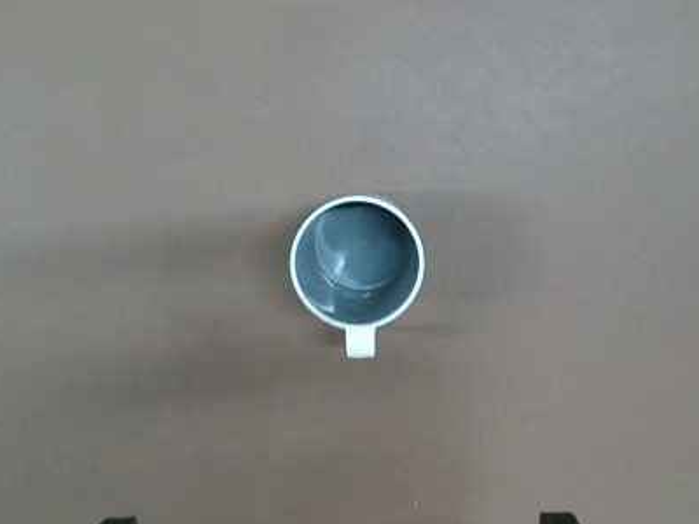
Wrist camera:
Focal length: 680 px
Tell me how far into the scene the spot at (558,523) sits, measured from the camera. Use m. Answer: 0.14 meters
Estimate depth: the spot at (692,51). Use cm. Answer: 47 centimeters
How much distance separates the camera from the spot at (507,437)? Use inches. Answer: 21 inches
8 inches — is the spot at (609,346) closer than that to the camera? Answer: no
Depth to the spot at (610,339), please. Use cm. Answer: 51 centimeters
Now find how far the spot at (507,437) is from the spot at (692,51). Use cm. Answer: 32 centimeters
